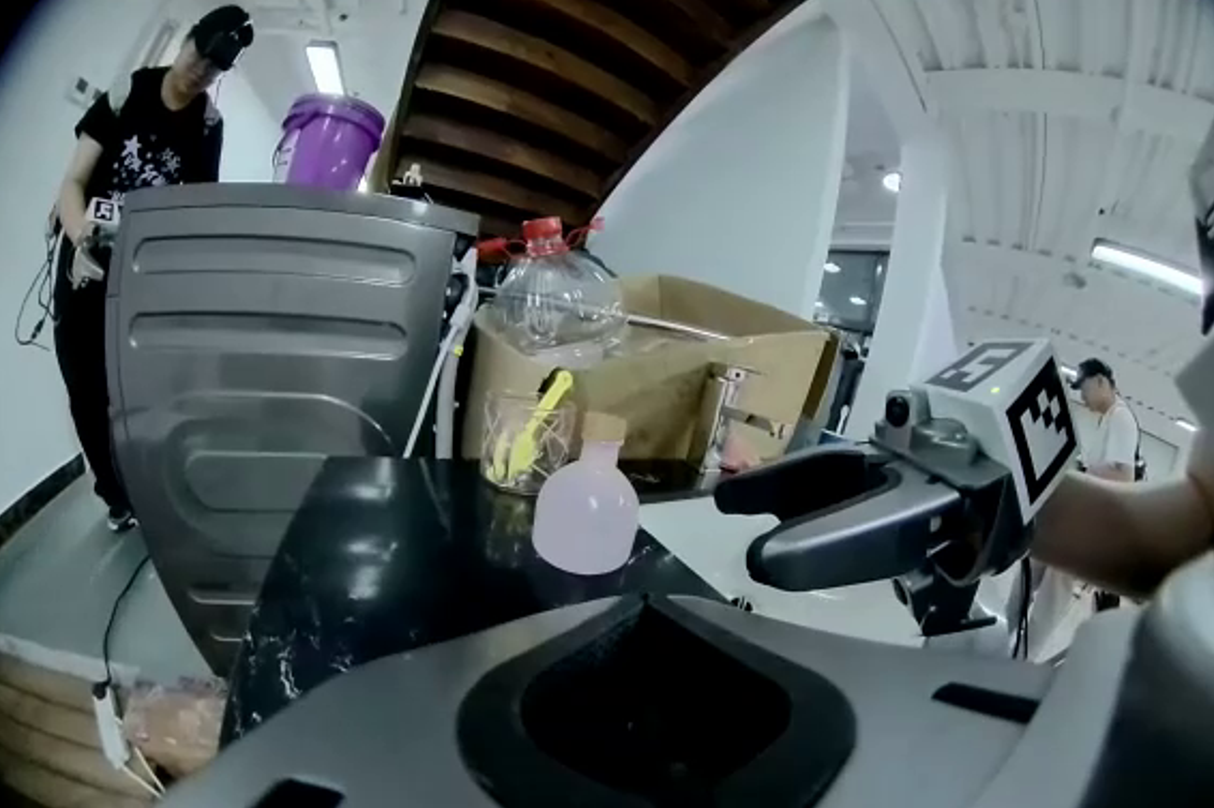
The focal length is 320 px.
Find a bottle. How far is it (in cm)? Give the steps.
Pixel: (586, 515)
Endpoints: (577, 575), (602, 420)
Apparent size = √((602 − 577)² + (575 − 420)²) = 157 px
True size ≈ 10.8 cm
Distance from the camera = focal length × true size / apparent size = 320 × 10.8 / 157 = 22.0 cm
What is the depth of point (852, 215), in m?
2.79
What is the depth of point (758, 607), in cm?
23.2
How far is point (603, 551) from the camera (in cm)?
21.5
